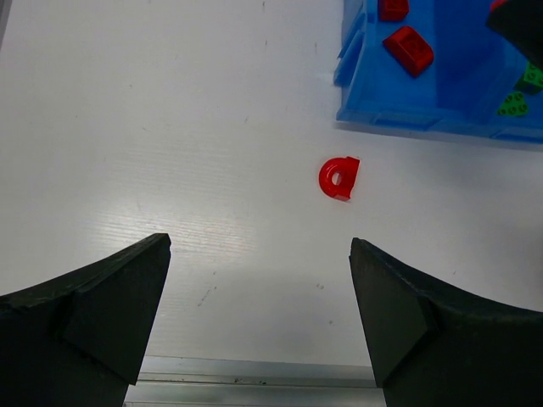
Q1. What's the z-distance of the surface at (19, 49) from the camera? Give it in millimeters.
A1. Roughly 380 mm from the viewpoint.

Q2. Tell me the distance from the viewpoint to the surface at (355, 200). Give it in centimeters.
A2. 39.4 cm, roughly.

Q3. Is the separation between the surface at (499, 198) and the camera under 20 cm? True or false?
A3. False.

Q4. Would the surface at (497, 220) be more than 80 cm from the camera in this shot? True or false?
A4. False.

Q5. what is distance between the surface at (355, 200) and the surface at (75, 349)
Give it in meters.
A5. Around 0.349 m, point to point.

